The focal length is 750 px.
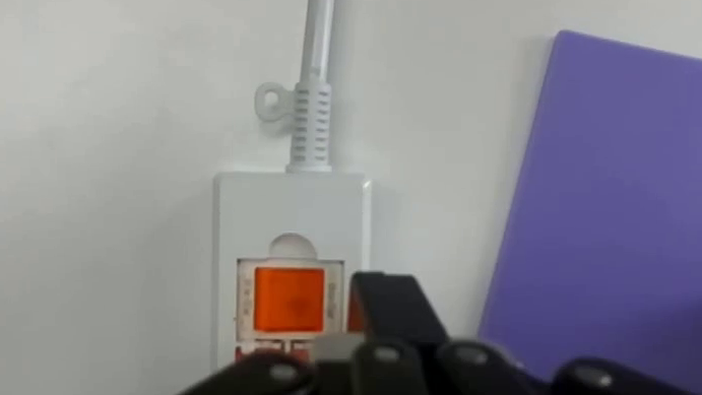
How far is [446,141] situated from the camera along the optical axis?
0.270 metres

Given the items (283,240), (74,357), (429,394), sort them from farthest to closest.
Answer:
(74,357) → (283,240) → (429,394)

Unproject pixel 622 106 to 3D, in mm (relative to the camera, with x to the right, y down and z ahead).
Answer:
(93, -31, 276)

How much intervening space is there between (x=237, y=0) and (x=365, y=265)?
0.105 m

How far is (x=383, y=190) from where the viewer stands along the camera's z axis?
269 millimetres

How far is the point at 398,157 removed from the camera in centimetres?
26.9

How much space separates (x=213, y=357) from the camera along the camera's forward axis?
0.752ft

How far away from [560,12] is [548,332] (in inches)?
4.41

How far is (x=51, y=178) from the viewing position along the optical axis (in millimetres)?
256

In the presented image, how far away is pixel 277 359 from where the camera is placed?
0.394 ft

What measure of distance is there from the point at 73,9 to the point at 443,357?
193mm

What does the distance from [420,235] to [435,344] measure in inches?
5.30

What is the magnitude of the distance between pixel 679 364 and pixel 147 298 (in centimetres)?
19.1

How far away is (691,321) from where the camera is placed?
0.280m

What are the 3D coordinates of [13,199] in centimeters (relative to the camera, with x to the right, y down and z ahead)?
(-12.0, 0.0, 25.4)

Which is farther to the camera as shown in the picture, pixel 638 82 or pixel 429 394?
pixel 638 82

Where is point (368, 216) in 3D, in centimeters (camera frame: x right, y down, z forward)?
(0.5, 0.6, 23.0)

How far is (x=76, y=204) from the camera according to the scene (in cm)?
25.7

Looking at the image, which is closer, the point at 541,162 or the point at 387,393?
the point at 387,393

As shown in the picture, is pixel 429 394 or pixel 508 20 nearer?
pixel 429 394

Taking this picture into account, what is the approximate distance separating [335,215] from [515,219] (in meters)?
0.077

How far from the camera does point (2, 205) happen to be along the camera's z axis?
0.833ft

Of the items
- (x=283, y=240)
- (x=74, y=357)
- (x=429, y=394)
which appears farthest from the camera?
(x=74, y=357)
